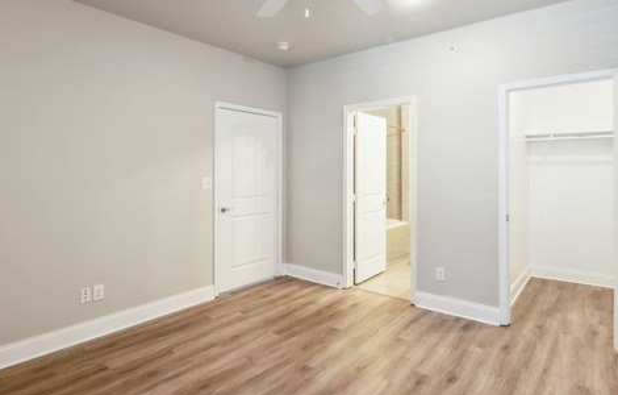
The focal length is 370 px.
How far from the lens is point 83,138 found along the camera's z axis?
2968mm

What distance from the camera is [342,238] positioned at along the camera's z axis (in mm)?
4312

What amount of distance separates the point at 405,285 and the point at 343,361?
1.92 m

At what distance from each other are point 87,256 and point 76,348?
2.29 ft

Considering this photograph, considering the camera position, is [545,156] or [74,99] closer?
[74,99]

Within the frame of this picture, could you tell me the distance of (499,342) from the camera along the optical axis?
2930 mm

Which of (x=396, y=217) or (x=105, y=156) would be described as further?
(x=396, y=217)

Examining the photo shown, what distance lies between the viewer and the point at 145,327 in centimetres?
330

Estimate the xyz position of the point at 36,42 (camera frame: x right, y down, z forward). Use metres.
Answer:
(-2.02, -1.15, 2.68)

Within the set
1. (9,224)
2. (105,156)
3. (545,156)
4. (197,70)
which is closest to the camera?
(9,224)

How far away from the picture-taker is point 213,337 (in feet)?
10.1

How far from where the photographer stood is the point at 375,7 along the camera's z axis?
2.17m

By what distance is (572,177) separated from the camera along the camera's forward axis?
4384mm

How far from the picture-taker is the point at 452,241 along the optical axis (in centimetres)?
349

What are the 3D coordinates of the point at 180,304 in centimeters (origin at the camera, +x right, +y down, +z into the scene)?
(-126, 104, 368)

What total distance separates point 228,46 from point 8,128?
6.94 feet

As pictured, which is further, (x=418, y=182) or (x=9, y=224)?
(x=418, y=182)

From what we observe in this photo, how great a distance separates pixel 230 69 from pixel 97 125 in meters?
1.58

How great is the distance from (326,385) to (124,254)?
205 cm

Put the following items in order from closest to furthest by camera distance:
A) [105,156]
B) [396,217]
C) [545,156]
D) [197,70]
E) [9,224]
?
1. [9,224]
2. [105,156]
3. [197,70]
4. [545,156]
5. [396,217]

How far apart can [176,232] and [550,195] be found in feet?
14.4

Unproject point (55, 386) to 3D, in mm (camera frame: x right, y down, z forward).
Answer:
(-1611, 1195, 2424)

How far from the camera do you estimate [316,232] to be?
4.55 metres
